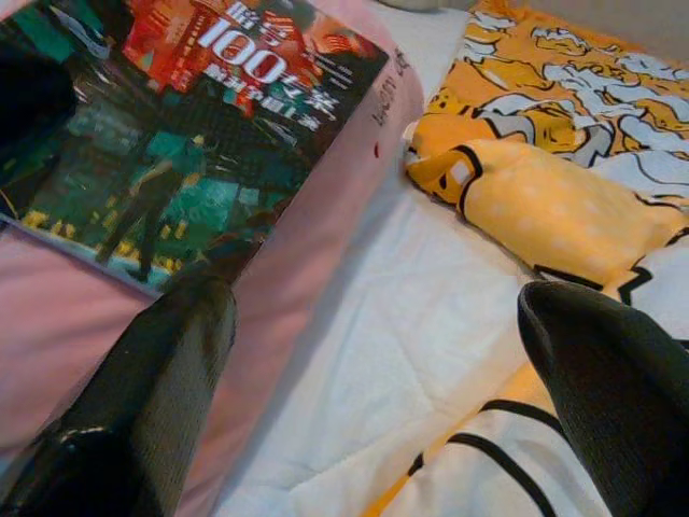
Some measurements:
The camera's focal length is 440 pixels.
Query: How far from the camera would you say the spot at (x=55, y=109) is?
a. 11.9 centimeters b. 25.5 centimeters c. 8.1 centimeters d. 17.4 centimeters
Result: d.
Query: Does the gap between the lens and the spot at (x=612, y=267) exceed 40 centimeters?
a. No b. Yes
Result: a.
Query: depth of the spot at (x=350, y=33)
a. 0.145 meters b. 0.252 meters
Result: b.
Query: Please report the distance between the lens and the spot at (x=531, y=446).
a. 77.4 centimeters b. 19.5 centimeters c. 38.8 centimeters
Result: b.
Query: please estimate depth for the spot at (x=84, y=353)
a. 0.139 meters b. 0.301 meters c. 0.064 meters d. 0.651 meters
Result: a.
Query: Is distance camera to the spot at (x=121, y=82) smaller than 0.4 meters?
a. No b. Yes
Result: b.
